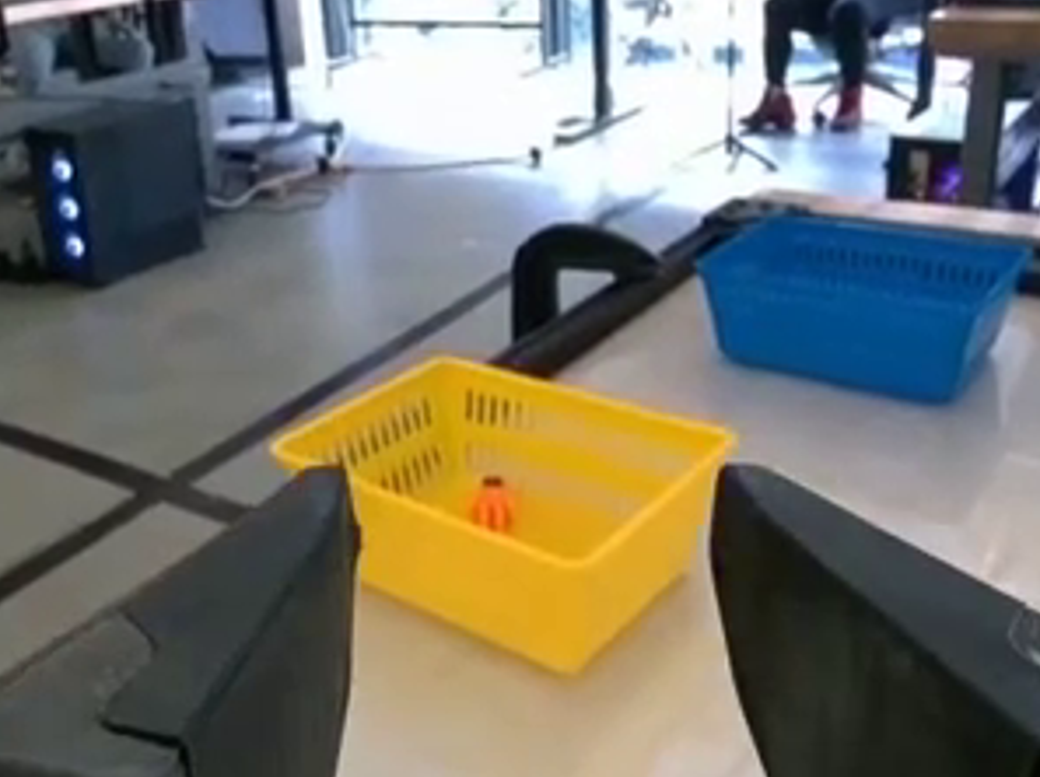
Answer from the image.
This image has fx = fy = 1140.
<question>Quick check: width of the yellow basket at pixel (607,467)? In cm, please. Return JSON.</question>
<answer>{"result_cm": 16.4}</answer>
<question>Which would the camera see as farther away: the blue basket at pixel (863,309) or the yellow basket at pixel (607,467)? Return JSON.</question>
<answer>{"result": "blue basket"}</answer>
